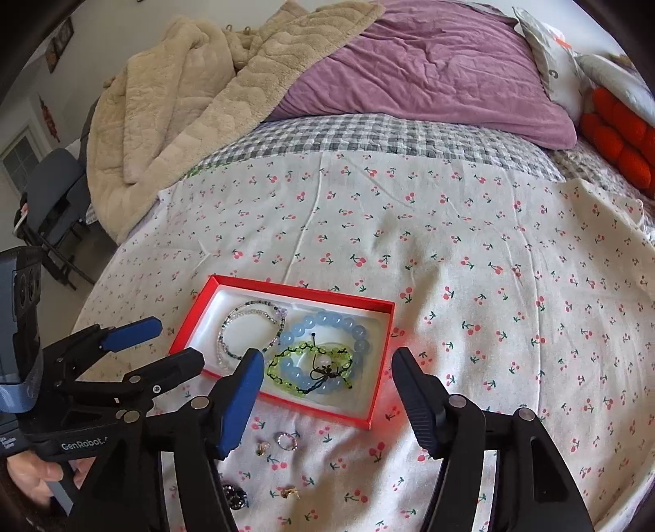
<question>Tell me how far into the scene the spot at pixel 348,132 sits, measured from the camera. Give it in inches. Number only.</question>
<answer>14.9</answer>
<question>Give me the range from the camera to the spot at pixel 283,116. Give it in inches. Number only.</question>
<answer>20.2</answer>
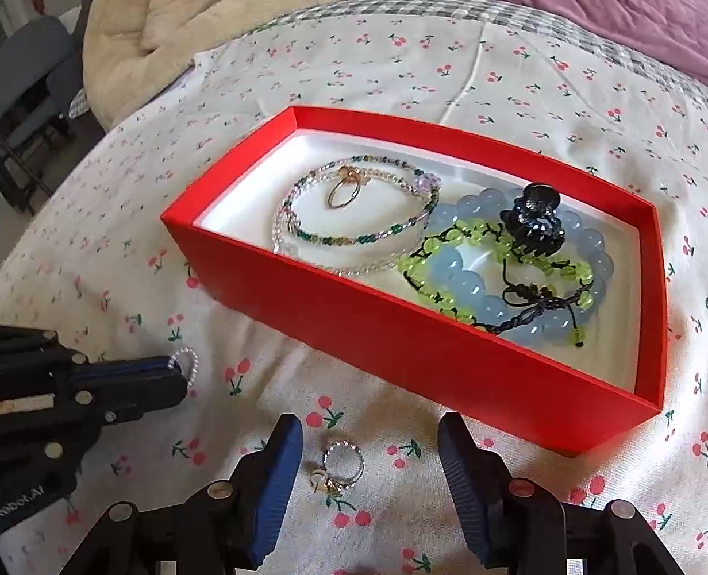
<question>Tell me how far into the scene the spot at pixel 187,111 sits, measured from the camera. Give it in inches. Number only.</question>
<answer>12.5</answer>
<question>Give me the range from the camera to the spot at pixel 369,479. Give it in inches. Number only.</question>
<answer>4.5</answer>
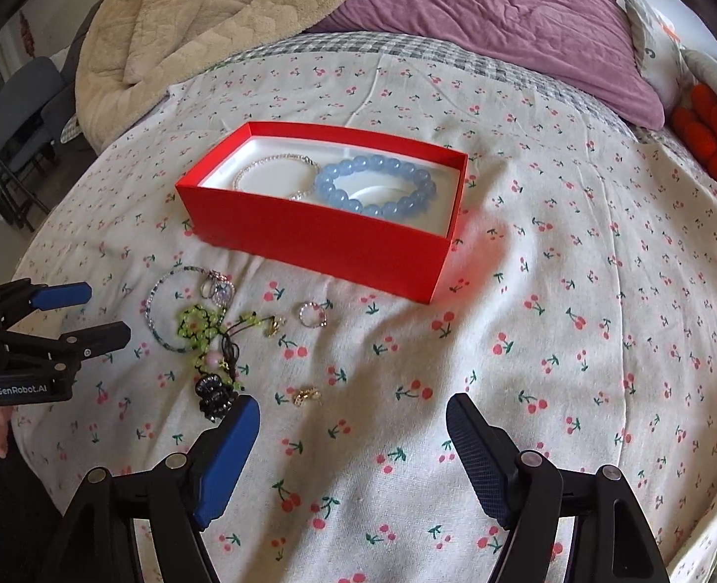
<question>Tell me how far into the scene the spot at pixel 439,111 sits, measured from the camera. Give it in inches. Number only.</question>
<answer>12.2</answer>
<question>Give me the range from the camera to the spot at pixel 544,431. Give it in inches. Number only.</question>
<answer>5.2</answer>
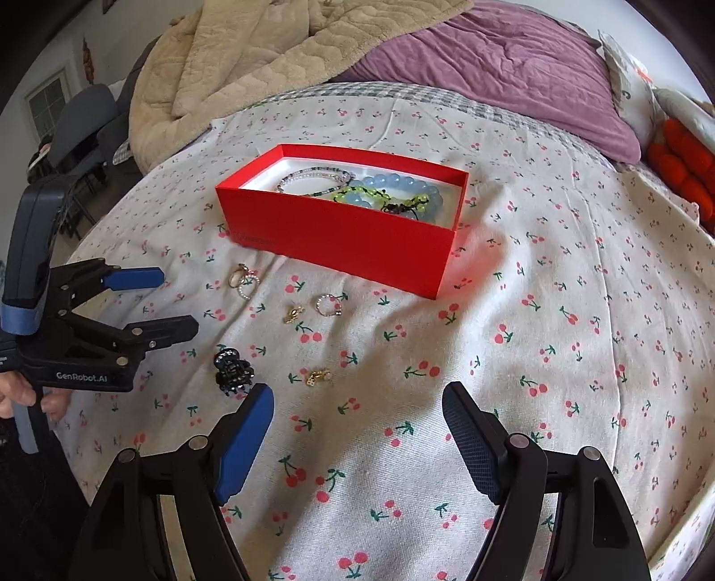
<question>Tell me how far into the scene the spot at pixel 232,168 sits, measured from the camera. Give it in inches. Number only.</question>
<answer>11.9</answer>
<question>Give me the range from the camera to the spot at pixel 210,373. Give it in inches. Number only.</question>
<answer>6.0</answer>
